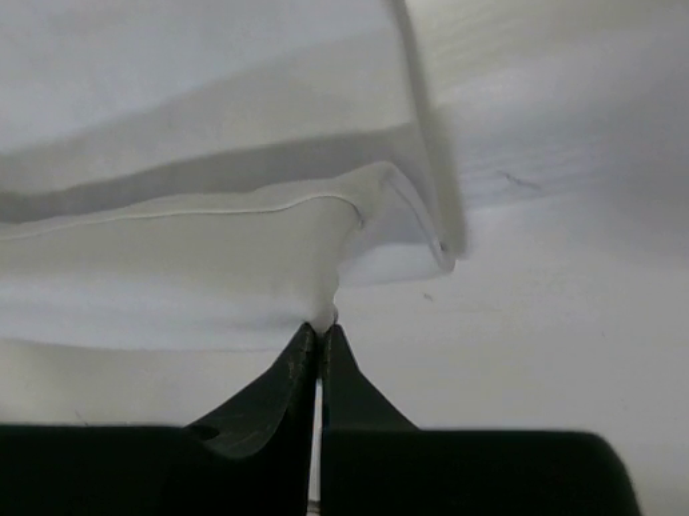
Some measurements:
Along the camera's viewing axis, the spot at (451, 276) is 23.2 centimetres out.
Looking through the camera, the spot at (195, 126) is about 23.4 centimetres away.
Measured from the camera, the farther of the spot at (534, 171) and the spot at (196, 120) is the spot at (196, 120).
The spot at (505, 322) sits 23.6 centimetres from the camera.
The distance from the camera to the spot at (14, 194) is 31.8 centimetres.
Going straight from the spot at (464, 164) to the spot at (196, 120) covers 11.8 centimetres.
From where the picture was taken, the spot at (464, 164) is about 19.8 centimetres away.
